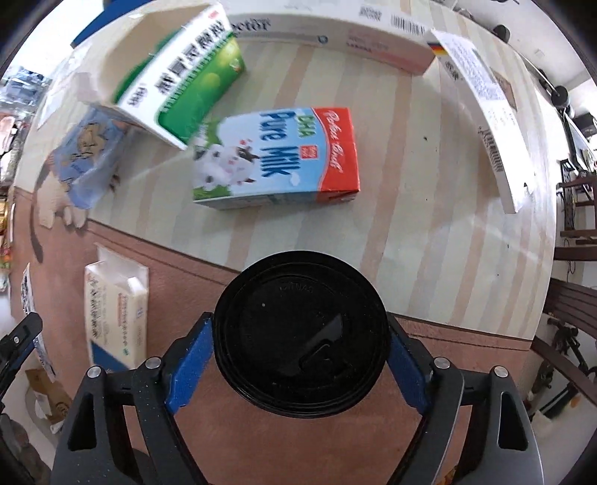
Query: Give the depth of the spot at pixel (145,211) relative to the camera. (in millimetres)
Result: 147 millimetres
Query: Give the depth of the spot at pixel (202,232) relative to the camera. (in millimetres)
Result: 144 millimetres
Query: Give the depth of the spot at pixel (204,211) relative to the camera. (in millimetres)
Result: 143 millimetres
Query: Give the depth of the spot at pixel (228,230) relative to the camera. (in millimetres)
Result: 142 millimetres
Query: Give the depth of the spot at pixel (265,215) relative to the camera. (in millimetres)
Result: 140 millimetres
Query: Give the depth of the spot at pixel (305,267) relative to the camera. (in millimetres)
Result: 106 millimetres
